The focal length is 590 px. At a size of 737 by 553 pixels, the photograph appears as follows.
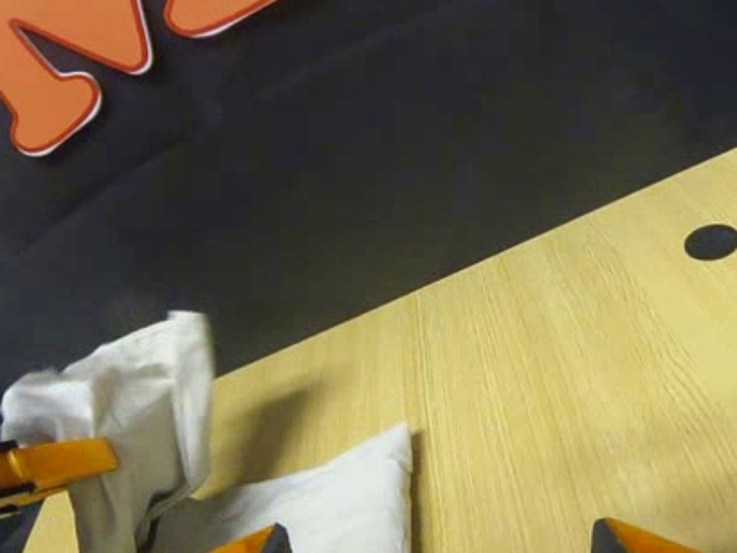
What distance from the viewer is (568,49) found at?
45.5cm

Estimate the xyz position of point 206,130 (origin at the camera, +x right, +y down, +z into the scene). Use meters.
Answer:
(-0.152, -0.152, 0.505)

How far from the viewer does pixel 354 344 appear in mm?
650

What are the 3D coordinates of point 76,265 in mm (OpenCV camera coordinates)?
(-339, -15, 607)

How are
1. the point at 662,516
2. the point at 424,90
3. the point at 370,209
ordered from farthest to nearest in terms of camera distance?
the point at 370,209 → the point at 424,90 → the point at 662,516

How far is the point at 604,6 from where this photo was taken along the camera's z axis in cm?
42.3

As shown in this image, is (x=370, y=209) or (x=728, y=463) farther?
(x=370, y=209)

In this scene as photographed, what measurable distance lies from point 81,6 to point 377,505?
0.524m

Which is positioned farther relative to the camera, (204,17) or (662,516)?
(204,17)

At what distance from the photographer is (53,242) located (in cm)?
58.2

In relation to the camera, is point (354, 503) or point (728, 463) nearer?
point (728, 463)

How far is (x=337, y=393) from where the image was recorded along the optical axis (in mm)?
595

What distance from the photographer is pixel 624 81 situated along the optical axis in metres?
0.476

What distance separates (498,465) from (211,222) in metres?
0.383

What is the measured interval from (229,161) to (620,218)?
15.88 inches

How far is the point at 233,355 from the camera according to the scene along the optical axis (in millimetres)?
722

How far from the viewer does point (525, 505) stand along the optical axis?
366 mm

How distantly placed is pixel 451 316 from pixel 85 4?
1.638 ft

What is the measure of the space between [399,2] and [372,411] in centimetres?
42.1

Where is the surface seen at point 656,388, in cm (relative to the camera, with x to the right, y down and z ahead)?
(21.2, 9.4, 38.2)

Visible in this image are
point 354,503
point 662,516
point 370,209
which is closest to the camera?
point 662,516

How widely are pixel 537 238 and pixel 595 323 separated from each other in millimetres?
167

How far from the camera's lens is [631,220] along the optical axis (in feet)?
1.808
